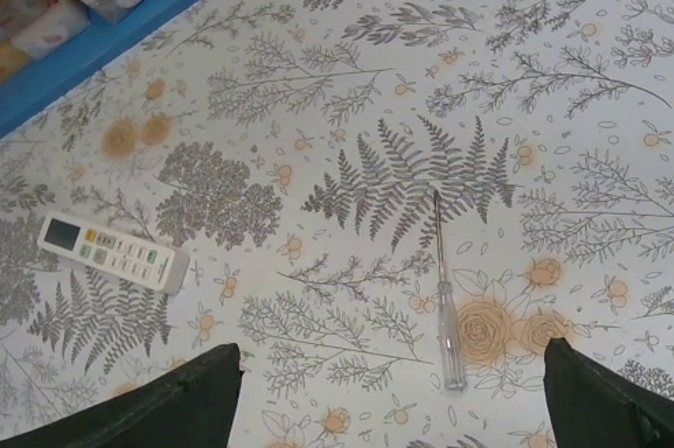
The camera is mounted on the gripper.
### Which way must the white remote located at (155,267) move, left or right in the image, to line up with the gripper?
right

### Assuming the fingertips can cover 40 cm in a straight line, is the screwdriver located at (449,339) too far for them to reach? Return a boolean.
false

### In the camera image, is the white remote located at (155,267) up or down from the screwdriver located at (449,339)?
up

